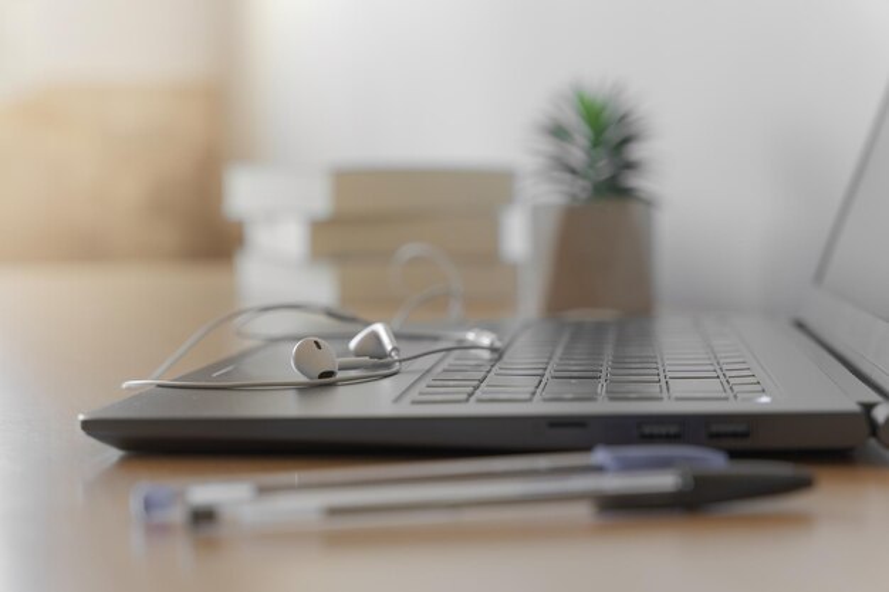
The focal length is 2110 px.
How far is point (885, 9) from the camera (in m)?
0.944
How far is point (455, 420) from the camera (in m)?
0.555
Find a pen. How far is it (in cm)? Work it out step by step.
Pixel: (507, 491)
Opposite edges: (188, 513), (810, 479)
Size in the image = sqrt((810 - 188)^2 + (513 - 479)^2) = 623 px
Actual size: about 14.7 cm
Distance from the camera = focal length * actual size / size in the image = 2110 * 14.7 / 623 = 49.8 cm
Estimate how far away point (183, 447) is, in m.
0.575
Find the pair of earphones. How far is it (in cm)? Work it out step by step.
Pixel: (321, 355)
Opposite edges: (122, 386), (497, 341)
Size in the image = sqrt((497 - 122)^2 + (386 - 341)^2) = 378 px
Actual size: about 11.9 cm
Distance from the camera = focal length * actual size / size in the image = 2110 * 11.9 / 378 = 66.4 cm
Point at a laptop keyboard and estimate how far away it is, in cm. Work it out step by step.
Pixel: (602, 365)
Opposite edges: (421, 385), (747, 359)
Size in the image = sqrt((747 - 421)^2 + (385 - 359)^2) = 327 px
Actual size: about 10.1 cm
Distance from the camera = focal length * actual size / size in the image = 2110 * 10.1 / 327 = 65.2 cm
